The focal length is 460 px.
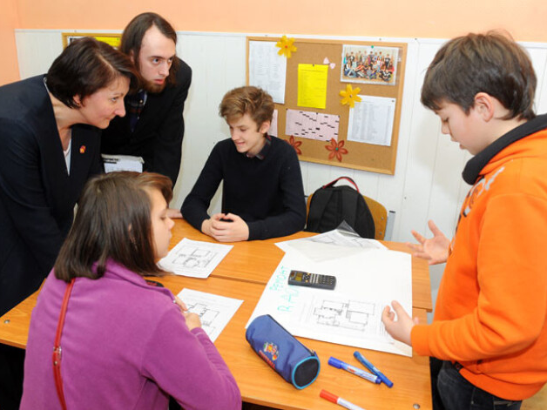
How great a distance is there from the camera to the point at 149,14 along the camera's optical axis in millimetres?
1888

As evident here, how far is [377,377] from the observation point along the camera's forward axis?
1.13 metres

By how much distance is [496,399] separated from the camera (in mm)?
1064

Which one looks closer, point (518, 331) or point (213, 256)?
point (518, 331)

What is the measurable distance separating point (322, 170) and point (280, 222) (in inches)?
30.4

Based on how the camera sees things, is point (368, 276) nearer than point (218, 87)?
Yes

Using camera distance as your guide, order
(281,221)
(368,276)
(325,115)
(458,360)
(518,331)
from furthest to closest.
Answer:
(325,115) → (281,221) → (368,276) → (458,360) → (518,331)

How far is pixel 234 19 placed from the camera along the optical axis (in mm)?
2596

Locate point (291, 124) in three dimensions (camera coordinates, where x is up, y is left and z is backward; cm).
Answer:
(46, -10, -260)

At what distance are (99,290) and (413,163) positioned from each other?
1886 mm

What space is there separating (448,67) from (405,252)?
96 centimetres

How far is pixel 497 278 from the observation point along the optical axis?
0.88 metres

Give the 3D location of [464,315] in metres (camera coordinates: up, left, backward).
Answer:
(-0.26, -0.44, -1.06)

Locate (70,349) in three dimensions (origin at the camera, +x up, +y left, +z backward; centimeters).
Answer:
(-28, 39, -89)

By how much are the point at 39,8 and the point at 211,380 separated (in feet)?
9.87

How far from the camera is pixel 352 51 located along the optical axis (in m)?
2.32

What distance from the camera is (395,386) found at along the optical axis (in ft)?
3.67

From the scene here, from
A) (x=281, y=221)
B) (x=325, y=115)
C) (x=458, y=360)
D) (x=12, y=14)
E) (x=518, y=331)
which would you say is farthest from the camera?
(x=12, y=14)

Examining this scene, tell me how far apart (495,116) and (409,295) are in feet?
2.36

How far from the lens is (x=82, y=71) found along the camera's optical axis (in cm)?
146

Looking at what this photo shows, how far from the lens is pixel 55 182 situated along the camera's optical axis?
1.62 metres

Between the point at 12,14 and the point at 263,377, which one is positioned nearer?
the point at 263,377

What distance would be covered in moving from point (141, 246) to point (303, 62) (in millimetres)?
1770
